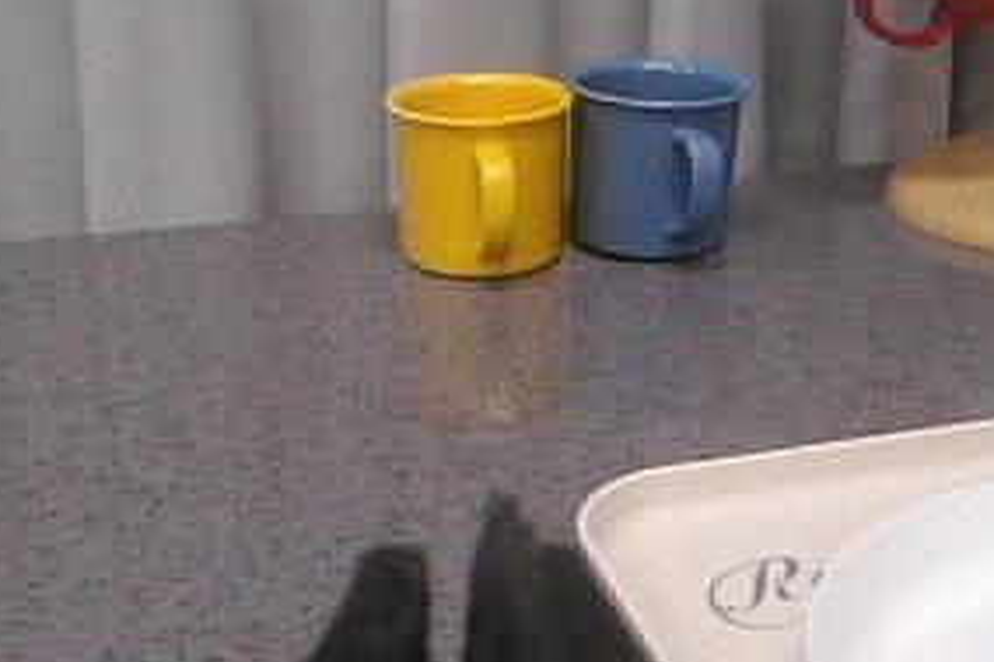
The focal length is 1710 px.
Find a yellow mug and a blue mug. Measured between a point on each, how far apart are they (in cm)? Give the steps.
Yellow mug: at (481, 134), depth ~ 66.6 cm
Blue mug: at (659, 124), depth ~ 68.5 cm
Difference in the image plane ~ 7.2 cm
Depth difference = 68.5 - 66.6 = 1.9 cm
Straight-line distance = sqrt(difference in the image plane**2 + depth difference**2) = sqrt(7.2**2 + 1.9**2) = 7.4 cm
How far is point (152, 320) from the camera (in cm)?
66.3
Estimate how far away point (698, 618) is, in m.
0.45
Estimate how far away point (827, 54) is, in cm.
82.9
